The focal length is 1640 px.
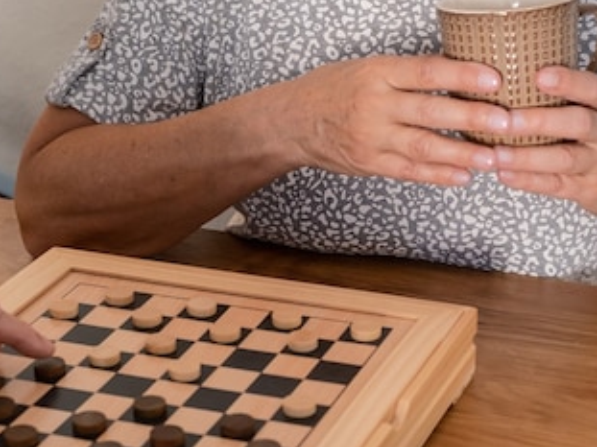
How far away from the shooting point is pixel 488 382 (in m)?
1.45

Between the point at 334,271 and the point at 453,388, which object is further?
the point at 334,271

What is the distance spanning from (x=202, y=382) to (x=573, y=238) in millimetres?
623

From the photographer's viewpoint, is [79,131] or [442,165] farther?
[79,131]

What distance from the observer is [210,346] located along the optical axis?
141 cm

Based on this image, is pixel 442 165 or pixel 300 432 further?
pixel 442 165

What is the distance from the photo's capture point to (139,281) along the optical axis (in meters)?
1.54

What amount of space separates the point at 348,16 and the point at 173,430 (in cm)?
71

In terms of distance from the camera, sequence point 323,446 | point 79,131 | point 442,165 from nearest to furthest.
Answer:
point 323,446 < point 442,165 < point 79,131

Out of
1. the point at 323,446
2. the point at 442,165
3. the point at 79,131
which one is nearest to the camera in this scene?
the point at 323,446

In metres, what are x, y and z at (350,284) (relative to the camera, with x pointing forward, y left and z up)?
(1.65, -0.05, -0.06)

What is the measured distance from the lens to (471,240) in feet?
5.91

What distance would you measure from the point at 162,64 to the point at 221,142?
0.23m

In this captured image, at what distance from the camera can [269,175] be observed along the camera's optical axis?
66.0 inches

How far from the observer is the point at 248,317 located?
145 cm

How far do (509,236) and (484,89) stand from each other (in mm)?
438

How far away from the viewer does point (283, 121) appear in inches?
63.9

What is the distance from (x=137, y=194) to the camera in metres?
1.70

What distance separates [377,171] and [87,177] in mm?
337

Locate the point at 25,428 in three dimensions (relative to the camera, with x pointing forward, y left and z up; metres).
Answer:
(1.27, 0.21, -0.16)

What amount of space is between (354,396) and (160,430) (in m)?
0.16

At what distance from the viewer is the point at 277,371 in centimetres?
136

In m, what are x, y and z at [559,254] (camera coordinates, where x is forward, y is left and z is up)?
(1.82, -0.29, -0.03)
